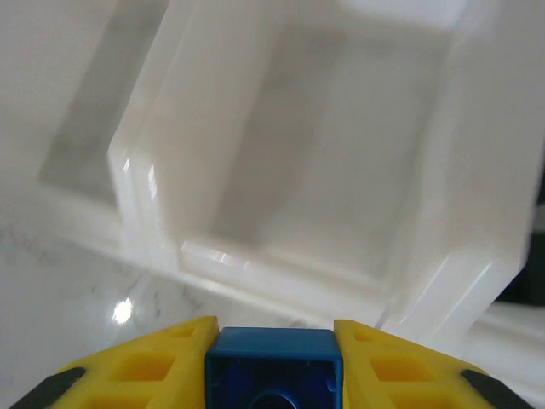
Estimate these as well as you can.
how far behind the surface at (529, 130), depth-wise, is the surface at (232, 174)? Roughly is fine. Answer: 4 inches
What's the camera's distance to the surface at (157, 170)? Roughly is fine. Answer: 5 inches
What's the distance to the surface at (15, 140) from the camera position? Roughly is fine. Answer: 8 inches
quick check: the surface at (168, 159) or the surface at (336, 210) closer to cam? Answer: the surface at (168, 159)
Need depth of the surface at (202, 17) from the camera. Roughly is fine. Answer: 5 inches
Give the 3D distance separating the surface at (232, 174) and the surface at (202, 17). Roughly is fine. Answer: 3 inches
